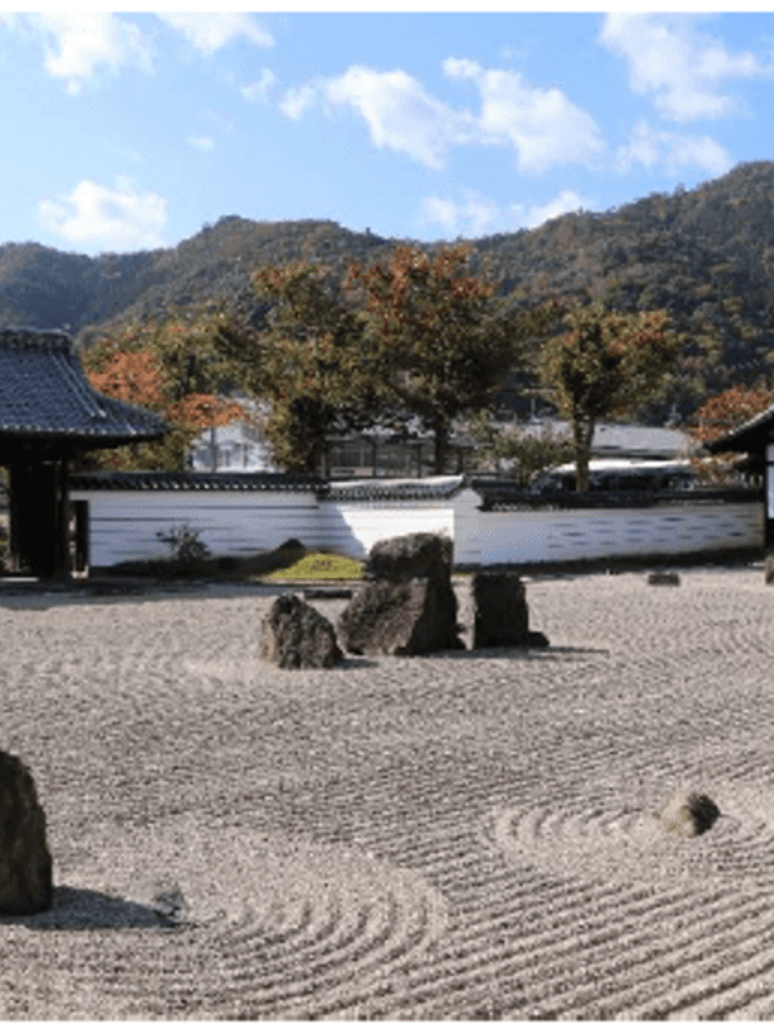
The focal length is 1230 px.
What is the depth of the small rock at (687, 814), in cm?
629.9
